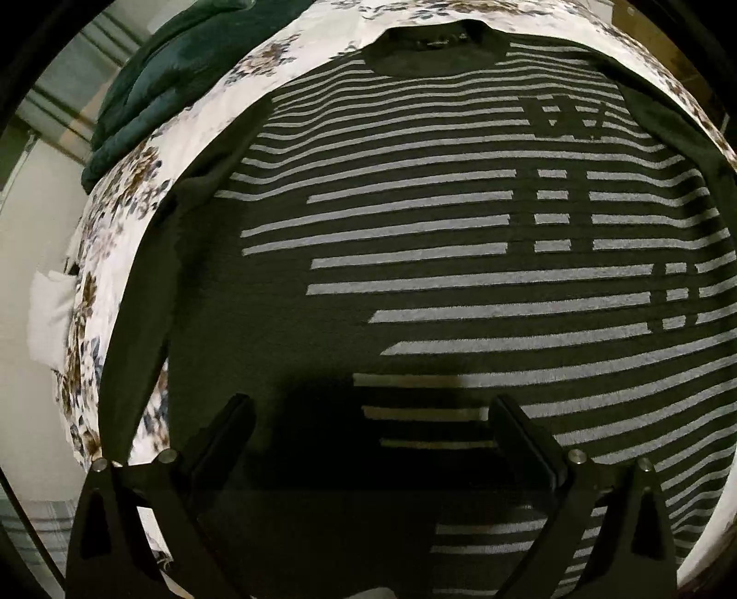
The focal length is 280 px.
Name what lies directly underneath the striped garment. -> A white floral-print fabric
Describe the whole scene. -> A dark long-sleeved top with light grey stripes is spread out on a white fabric with a floral print. A bunched dark green cloth lies near the upper left, with pale curtain-like fabric beyond it. Two dark gripper jaws reach in from the bottom of the view.
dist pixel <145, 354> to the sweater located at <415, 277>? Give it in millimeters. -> 265 millimeters.
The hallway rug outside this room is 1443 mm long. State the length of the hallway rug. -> The hallway rug is 1443 mm long.
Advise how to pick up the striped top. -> Pinch a fold of the fabric gently and lift slowly.
